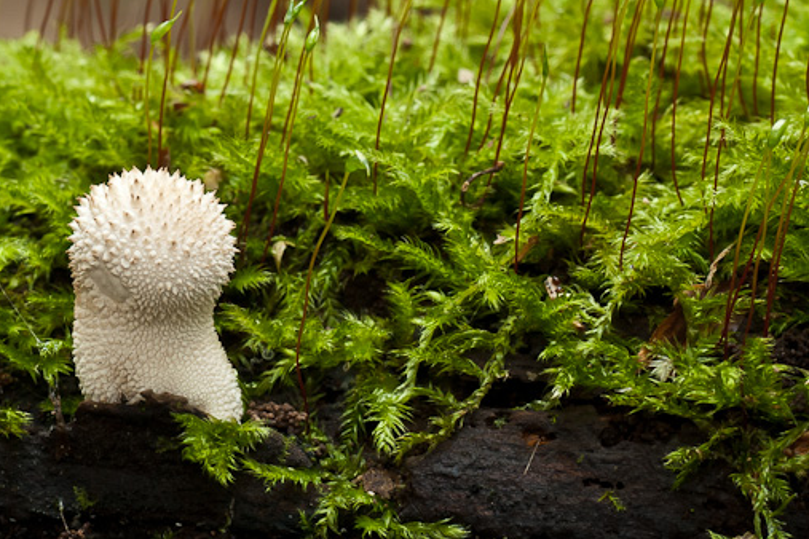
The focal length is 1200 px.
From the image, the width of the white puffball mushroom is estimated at 2.1 cm.
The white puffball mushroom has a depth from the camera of 15.6 cm.
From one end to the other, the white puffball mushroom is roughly 3.0 cm.
